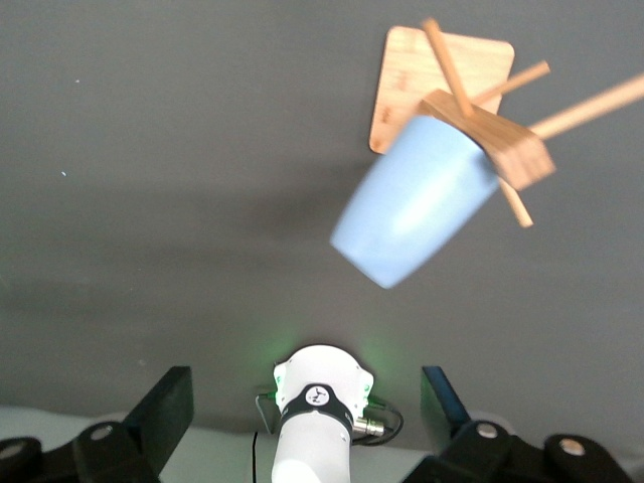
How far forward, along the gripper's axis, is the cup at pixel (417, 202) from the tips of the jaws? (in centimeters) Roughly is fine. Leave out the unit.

9

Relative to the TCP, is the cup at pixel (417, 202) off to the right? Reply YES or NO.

YES

